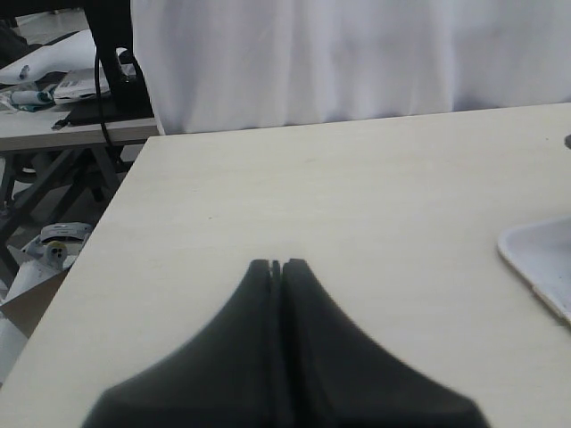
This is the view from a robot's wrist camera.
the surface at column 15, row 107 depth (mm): 844
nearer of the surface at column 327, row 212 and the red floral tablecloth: not in frame
